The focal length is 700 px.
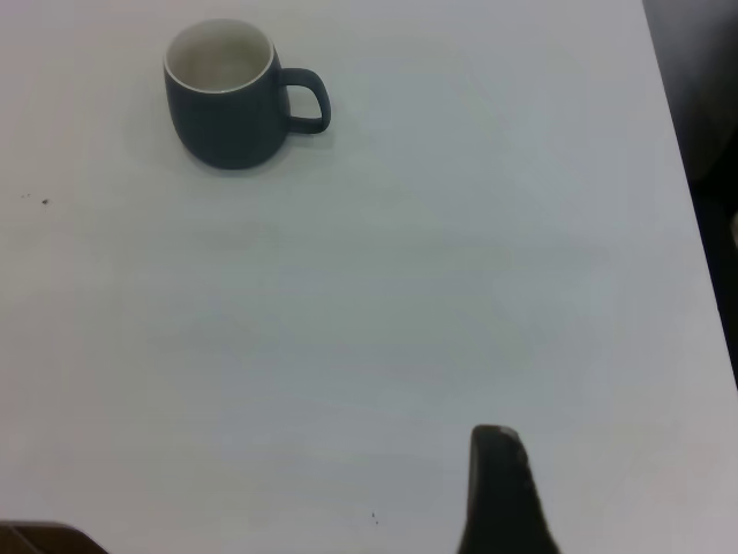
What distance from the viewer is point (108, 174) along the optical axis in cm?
56.6

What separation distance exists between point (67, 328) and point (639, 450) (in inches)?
15.80

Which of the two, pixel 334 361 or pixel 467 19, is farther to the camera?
pixel 467 19

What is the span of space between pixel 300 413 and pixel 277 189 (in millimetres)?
189

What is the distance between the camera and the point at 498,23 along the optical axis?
0.666 meters

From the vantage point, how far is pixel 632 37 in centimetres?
66.2

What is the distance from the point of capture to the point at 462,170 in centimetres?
58.1

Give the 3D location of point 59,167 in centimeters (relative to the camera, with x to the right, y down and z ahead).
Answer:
(-24.3, -9.2, 56.8)

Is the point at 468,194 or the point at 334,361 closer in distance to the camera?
the point at 334,361

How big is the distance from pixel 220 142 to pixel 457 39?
0.254 metres

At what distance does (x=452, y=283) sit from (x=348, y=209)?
103mm

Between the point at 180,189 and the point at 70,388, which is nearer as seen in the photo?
the point at 70,388

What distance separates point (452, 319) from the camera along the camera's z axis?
51.3 centimetres

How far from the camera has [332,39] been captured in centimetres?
64.9

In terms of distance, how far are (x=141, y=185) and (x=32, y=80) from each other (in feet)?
0.504

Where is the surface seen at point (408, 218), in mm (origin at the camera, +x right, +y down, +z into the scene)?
(36, -51, 555)

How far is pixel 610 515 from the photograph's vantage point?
45.0 centimetres

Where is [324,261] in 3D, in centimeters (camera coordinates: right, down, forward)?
(-2.9, -1.6, 53.4)

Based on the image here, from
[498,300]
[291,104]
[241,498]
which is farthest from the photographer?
[291,104]

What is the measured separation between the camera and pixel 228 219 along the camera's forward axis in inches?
21.61

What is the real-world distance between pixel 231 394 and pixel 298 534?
0.340 feet

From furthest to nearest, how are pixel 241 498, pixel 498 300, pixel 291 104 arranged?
pixel 291 104 → pixel 498 300 → pixel 241 498

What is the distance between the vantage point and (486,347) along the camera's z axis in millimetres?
503
